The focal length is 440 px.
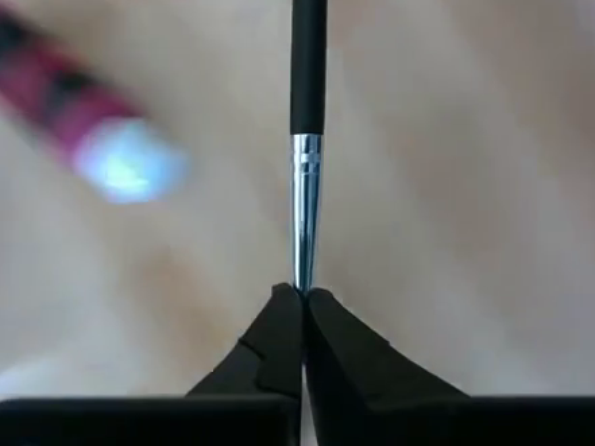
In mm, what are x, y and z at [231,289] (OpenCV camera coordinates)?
(-28, 28, 184)

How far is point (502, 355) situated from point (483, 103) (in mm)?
96

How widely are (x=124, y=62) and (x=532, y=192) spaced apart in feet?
0.543

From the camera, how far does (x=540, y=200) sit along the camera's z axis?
0.165 meters

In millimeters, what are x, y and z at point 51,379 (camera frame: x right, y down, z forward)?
(-121, 77, 202)

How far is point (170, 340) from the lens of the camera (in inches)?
7.53

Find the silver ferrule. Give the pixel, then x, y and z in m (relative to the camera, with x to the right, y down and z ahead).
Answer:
(300, 270), at (0.000, 0.011, 0.103)

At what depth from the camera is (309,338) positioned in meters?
0.088

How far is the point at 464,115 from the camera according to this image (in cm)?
16.3

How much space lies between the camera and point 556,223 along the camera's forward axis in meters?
0.165

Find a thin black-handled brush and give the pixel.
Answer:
(306,65)

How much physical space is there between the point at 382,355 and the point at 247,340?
23 mm

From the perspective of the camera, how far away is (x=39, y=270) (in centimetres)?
19.5

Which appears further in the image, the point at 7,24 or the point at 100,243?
the point at 100,243

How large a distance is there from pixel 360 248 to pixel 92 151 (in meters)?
0.107

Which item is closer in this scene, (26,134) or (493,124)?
(493,124)

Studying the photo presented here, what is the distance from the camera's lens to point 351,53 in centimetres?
16.5

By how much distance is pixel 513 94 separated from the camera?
16.1 centimetres
